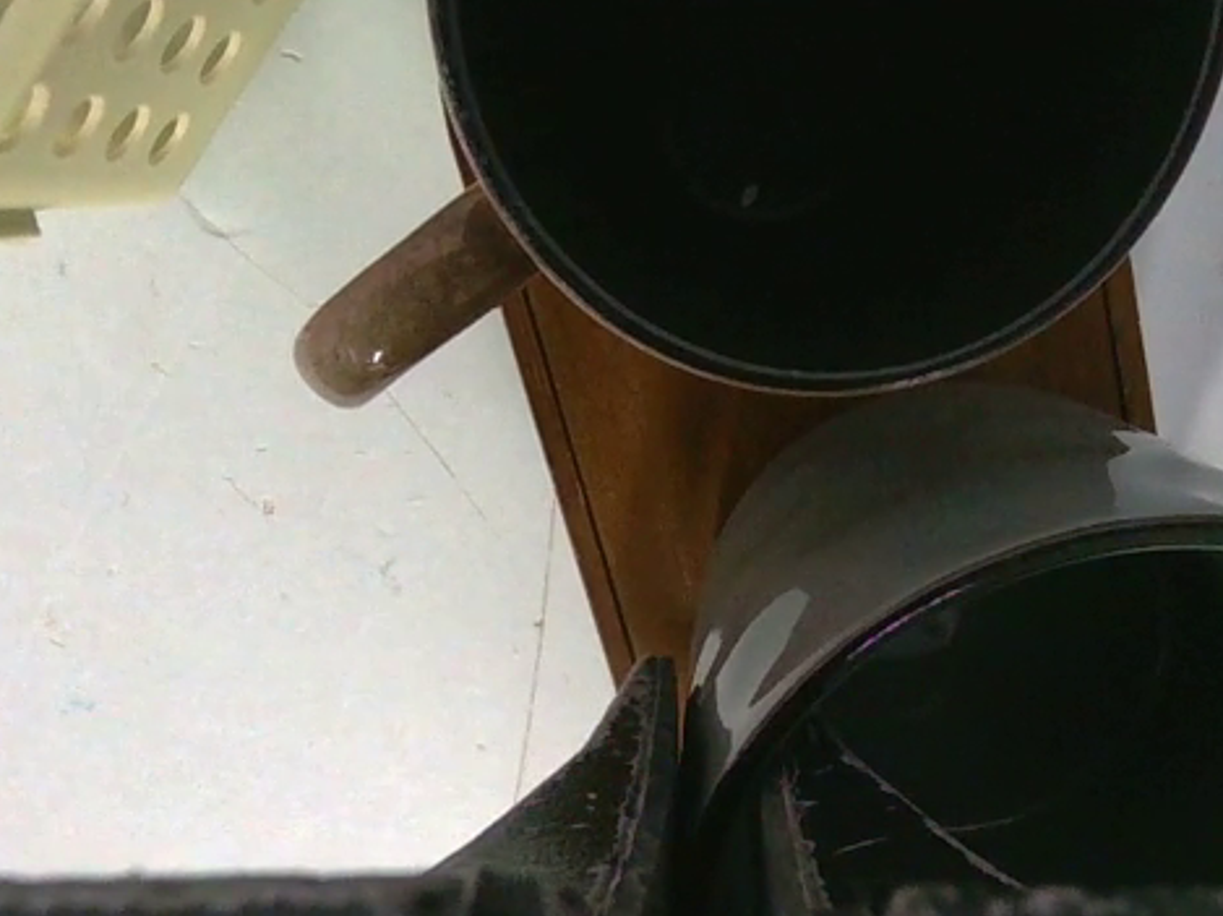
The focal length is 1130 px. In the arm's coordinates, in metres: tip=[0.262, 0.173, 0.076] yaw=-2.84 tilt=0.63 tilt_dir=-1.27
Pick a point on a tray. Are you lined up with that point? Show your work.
Tray: pixel (645, 486)
Where the gripper would land if lowered vertically: (717, 590)
Offset right in the image ~ -0.012 m
Offset up in the image ~ 0.017 m
Image right, in the arm's axes = (cos(yaw), sin(yaw)) = (cos(-2.84), sin(-2.84)) = (-0.955, -0.297)
Image up, in the arm's axes = (-sin(yaw), cos(yaw)) = (0.297, -0.955)
Move = offset right * image right + offset up * image up = -0.012 * (-0.955, -0.297) + 0.017 * (0.297, -0.955) = (0.017, -0.013) m
New position = tip + move = (0.262, 0.173) + (0.017, -0.013) = (0.279, 0.160) m
Distance to move = sqrt(0.017**2 + (-0.013)**2) = 0.021 m
Lined up (within 0.02 m)? 0.021 >= 0.02, so no
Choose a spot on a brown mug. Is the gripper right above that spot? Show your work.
Brown mug: pixel (833, 134)
Where the gripper would land if lowered vertically: (717, 590)
Offset right in the image ~ 0.018 m
Offset up in the image ~ 0.073 m
Image right, in the arm's axes = (cos(yaw), sin(yaw)) = (cos(-2.84), sin(-2.84)) = (-0.955, -0.297)
Image up, in the arm's axes = (-sin(yaw), cos(yaw)) = (0.297, -0.955)
Move = offset right * image right + offset up * image up = 0.018 * (-0.955, -0.297) + 0.073 * (0.297, -0.955) = (0.004, -0.075) m
New position = tip + move = (0.262, 0.173) + (0.004, -0.075) = (0.266, 0.098) m
Distance to move = sqrt(0.004**2 + (-0.075)**2) = 0.075 m
Lined up (within 0.02 m)? 0.075 >= 0.02, so no
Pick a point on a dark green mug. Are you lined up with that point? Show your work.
Dark green mug: pixel (1172, 682)
Where the gripper would land if lowered vertically: (717, 590)
Offset right in the image ~ 0.072 m
Offset up in the image ~ -0.010 m
Image right, in the arm's axes = (cos(yaw), sin(yaw)) = (cos(-2.84), sin(-2.84)) = (-0.955, -0.297)
Image up, in the arm's axes = (-sin(yaw), cos(yaw)) = (0.297, -0.955)
Move = offset right * image right + offset up * image up = 0.072 * (-0.955, -0.297) + (-0.010) * (0.297, -0.955) = (-0.072, -0.012) m
New position = tip + move = (0.262, 0.173) + (-0.072, -0.012) = (0.190, 0.161) m
Distance to move = sqrt((-0.072)**2 + (-0.012)**2) = 0.073 m
Lined up (within 0.02 m)? 0.073 >= 0.02, so no
